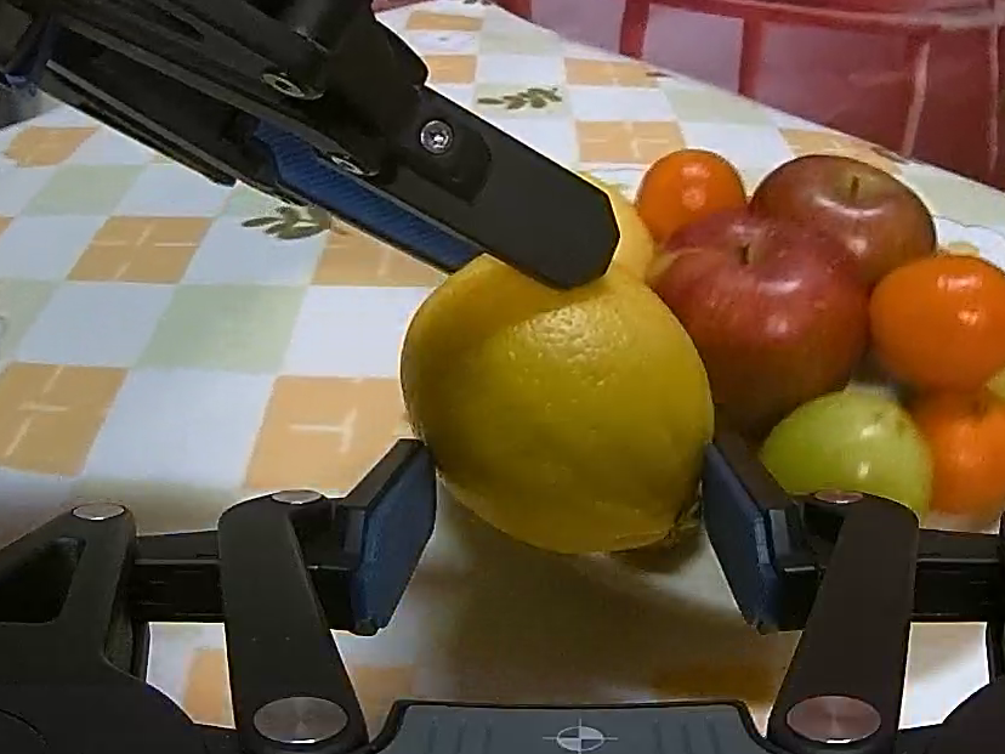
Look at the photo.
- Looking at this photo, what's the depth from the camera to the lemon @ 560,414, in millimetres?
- approximately 133 mm
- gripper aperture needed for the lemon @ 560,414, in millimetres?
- approximately 50 mm
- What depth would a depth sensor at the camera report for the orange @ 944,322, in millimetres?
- approximately 218 mm
